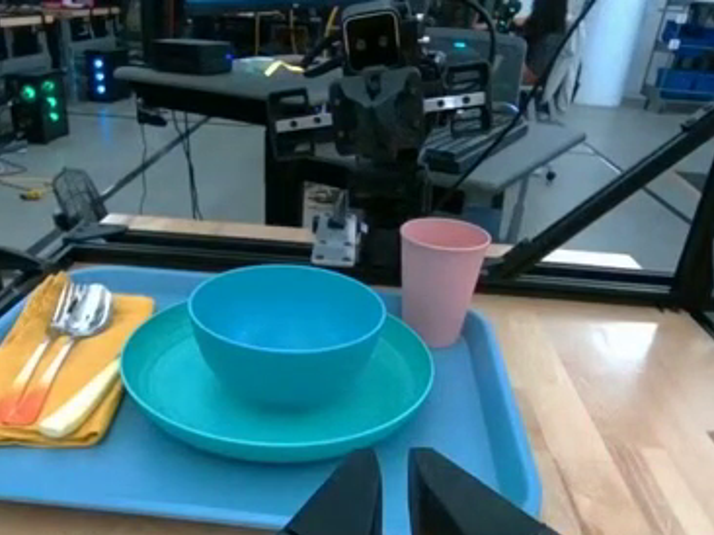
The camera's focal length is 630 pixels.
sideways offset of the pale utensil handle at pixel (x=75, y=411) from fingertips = 19.4cm to the left
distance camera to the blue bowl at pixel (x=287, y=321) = 53.0cm
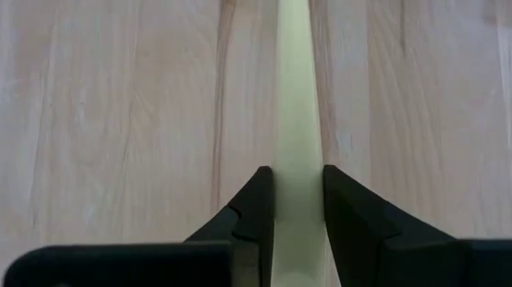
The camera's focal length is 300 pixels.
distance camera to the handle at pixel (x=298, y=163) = 9.8cm
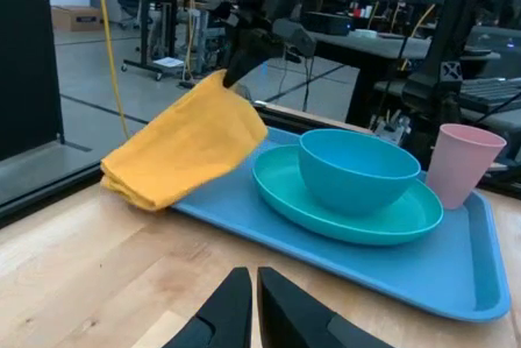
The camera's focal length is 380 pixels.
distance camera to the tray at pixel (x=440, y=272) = 40.9cm
